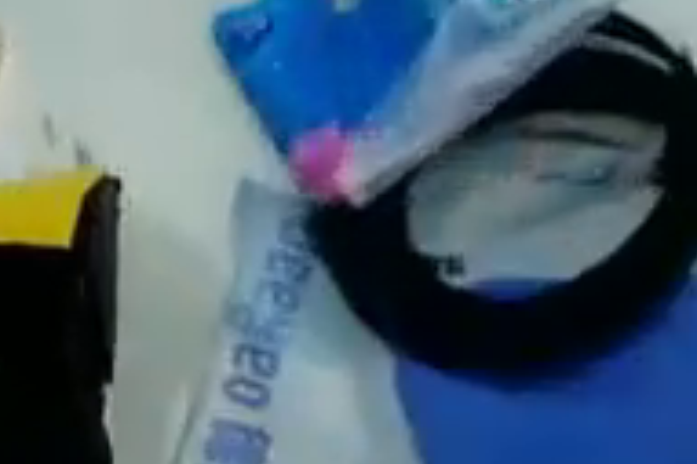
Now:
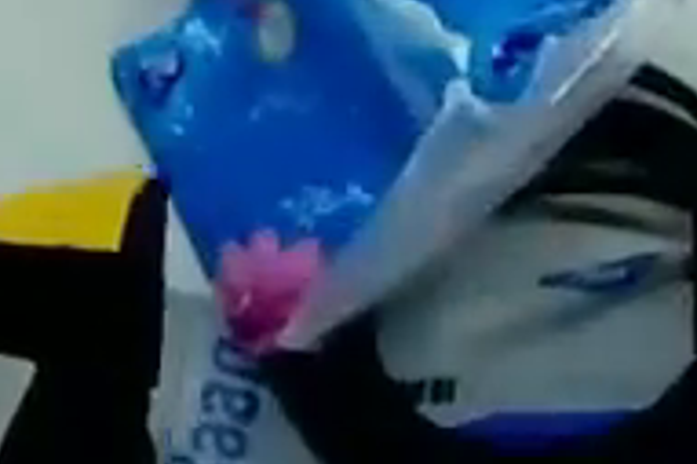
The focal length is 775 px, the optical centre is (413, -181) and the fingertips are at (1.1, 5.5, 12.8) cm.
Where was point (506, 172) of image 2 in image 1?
[505, 73]
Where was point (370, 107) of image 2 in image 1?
[416, 34]
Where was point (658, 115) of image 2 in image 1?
[639, 63]
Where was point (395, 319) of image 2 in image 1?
[422, 205]
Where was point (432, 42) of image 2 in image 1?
out of view
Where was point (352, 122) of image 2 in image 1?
[402, 48]
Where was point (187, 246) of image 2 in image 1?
[267, 147]
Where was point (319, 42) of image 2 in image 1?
out of view
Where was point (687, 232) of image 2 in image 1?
[651, 144]
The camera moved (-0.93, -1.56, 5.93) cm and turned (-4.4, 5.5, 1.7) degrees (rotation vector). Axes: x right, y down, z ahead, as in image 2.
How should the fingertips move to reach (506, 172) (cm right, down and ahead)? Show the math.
Same point in image 1: (505, 73)
Lens distortion: too large to triangulate
Depth ≈ 12.6 cm
Right of the camera ≈ 1.6 cm
Down from the camera ≈ 6.2 cm
From the fingertips = (right, down, depth) − fingertips = (1.6, 6.2, 12.6) − (1.1, 5.5, 12.8) = (0.5, 0.7, -0.2) cm
Would the fingertips close on that exact spot? yes
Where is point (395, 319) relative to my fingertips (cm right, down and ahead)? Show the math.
Same point in image 1: (422, 205)
Lens distortion: too large to triangulate
Depth ≈ 14.1 cm
Right of the camera ≈ -0.4 cm
Down from the camera ≈ 10.7 cm
From the fingertips = (right, down, depth) − fingertips = (-0.4, 10.7, 14.1) − (1.1, 5.5, 12.8) = (-1.5, 5.2, 1.3) cm
Would the fingertips close on that exact spot? no
